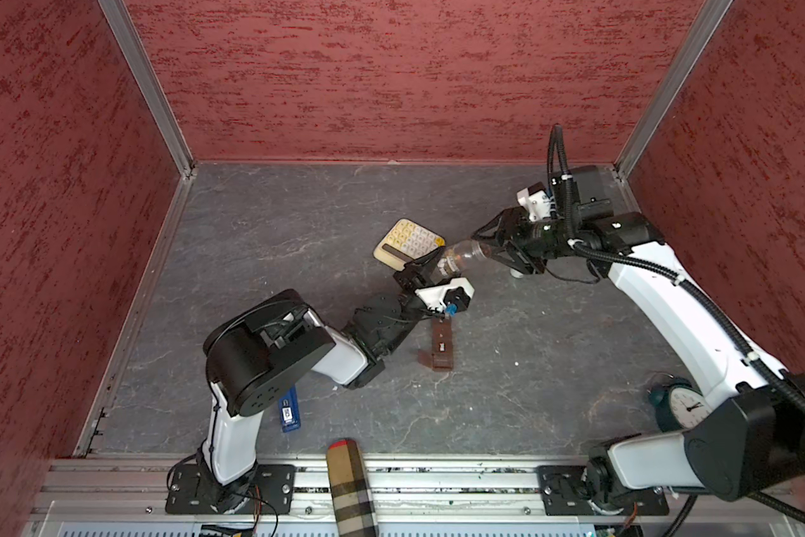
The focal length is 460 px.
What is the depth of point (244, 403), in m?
0.485
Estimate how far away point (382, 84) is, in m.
1.069
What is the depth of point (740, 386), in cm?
42.2
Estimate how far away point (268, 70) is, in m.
1.043
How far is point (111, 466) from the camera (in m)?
0.797
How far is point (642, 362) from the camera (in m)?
0.900
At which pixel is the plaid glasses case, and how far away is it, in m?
(352, 493), 0.726 m
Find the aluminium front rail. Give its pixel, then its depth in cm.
(350, 526), 70.5 cm
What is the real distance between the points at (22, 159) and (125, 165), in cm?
29.4
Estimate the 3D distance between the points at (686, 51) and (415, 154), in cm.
65.2
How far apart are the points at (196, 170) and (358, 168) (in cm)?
44.8
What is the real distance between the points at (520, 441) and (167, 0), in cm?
108.3
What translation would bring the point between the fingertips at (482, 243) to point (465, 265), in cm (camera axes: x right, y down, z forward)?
-2.9, 3.9, 0.0
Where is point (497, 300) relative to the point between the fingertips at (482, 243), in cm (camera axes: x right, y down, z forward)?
7.2, 13.7, 18.6
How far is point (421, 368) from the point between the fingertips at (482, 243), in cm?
28.0
